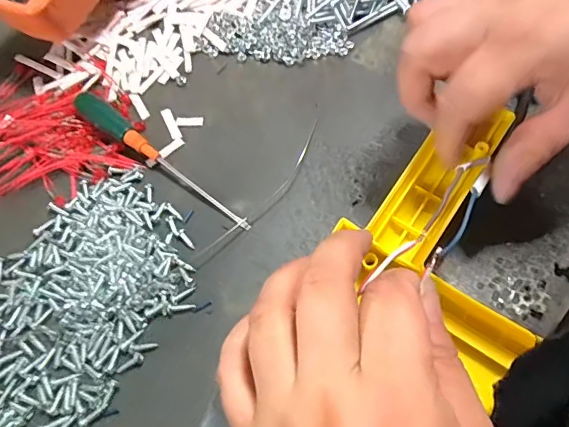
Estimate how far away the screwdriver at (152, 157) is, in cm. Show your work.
Opposite edges: (74, 100), (246, 221)
Actual size parallel to the image plane ≈ 13.2 cm
Size in pixels = sqrt((246 - 74)^2 + (221 - 100)^2) = 210 px
Focal length ≈ 450 px
Distance from the camera = focal length * actual size / size in pixels = 450 * 13.2 / 210 = 28.3 cm
